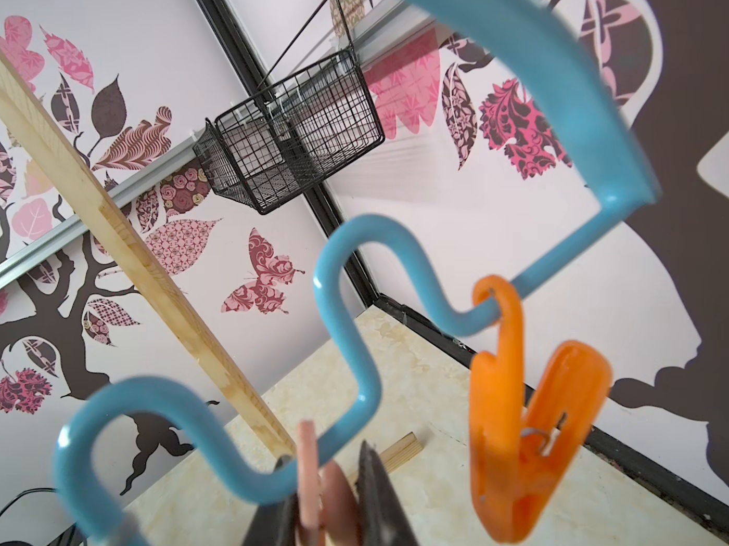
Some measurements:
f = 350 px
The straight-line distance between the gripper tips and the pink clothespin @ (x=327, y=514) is 14 mm.
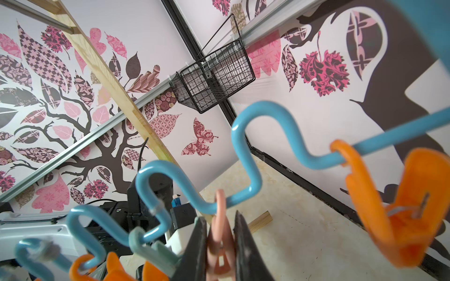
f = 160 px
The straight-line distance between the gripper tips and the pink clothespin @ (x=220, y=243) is 25 mm.
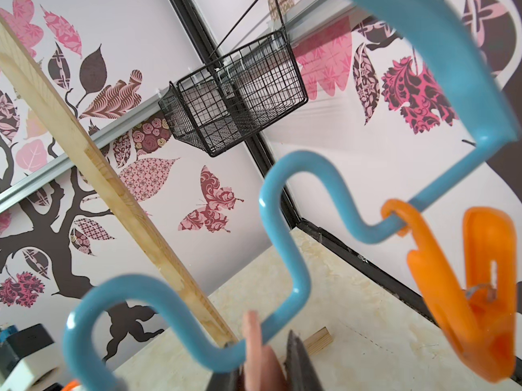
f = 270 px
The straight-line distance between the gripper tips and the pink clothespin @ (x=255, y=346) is 23 mm.
